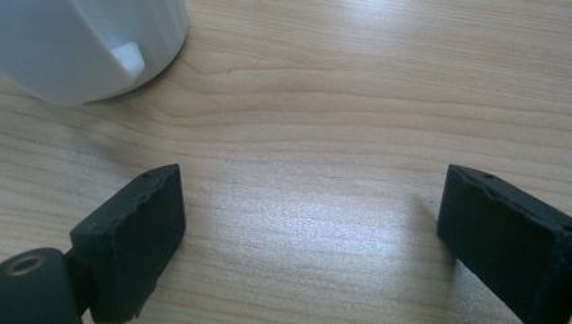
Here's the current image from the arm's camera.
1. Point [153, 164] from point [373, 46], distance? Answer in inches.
4.5 inches
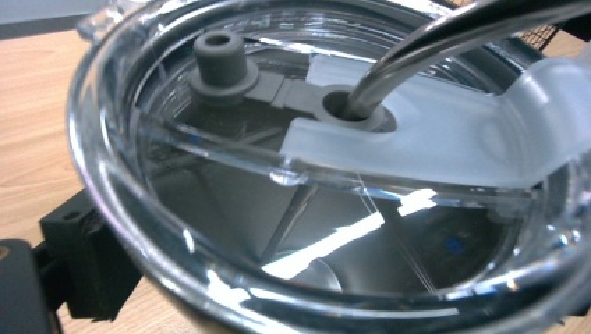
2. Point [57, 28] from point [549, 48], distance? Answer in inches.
71.6 inches
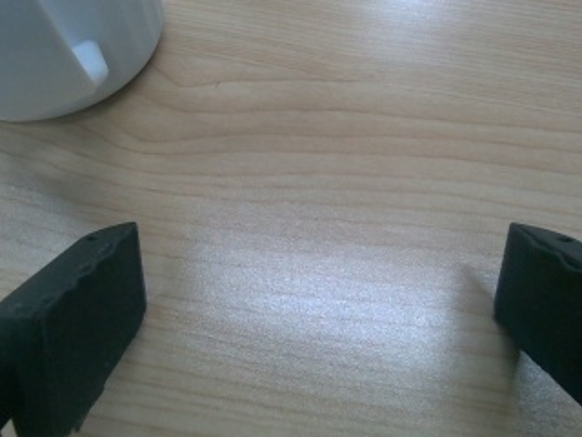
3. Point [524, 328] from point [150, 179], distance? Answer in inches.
4.1 inches
